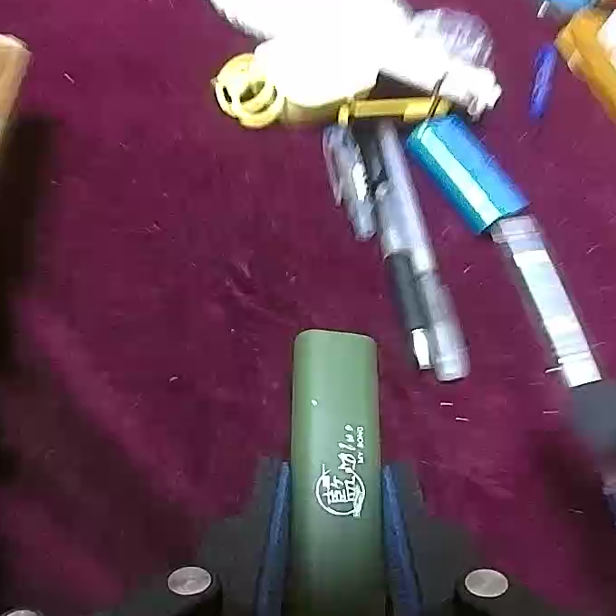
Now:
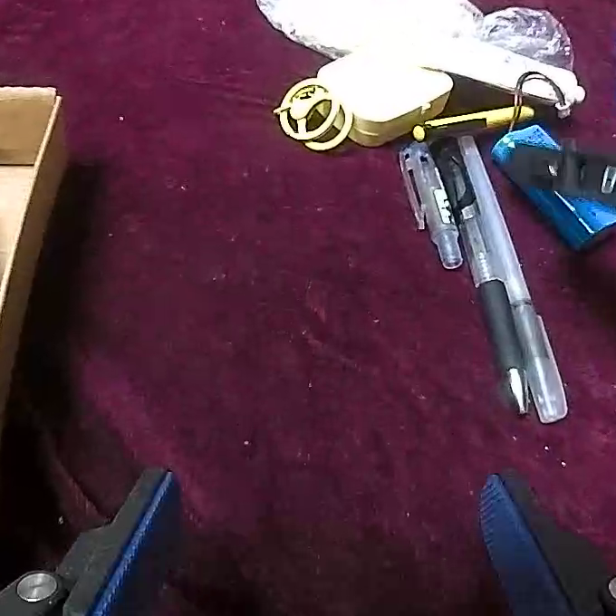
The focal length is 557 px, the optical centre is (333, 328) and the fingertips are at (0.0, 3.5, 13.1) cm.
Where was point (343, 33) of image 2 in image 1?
[279, 20]
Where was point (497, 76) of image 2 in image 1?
[418, 76]
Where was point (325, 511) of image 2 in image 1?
[244, 449]
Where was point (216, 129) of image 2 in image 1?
[157, 97]
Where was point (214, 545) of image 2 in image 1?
[144, 475]
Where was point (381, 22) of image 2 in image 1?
[316, 11]
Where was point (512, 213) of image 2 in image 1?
[424, 194]
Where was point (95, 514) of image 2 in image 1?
[29, 438]
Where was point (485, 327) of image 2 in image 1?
[393, 292]
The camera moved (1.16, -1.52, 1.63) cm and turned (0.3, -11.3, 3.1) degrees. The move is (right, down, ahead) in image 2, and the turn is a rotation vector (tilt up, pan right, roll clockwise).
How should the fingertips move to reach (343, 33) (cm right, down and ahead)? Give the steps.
Match in image 1: (279, 20)
Lens distortion: too large to triangulate
Estimated depth ≈ 26.7 cm
Right of the camera ≈ 0.6 cm
Down from the camera ≈ -15.7 cm
Offset = (right, down, depth) - fingertips = (0.6, -15.7, 26.7) - (0.0, 3.5, 13.1) = (0.6, -19.2, 13.6) cm
Would the fingertips close on that exact spot? no
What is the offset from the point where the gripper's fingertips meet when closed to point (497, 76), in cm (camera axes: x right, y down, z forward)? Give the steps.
Match in image 1: (418, 76)
Lens distortion: too large to triangulate
Estimated depth ≈ 26.0 cm
Right of the camera ≈ 8.6 cm
Down from the camera ≈ -13.1 cm
Offset = (right, down, depth) - fingertips = (8.6, -13.1, 26.0) - (0.0, 3.5, 13.1) = (8.6, -16.6, 12.9) cm
Would the fingertips close on that exact spot? no
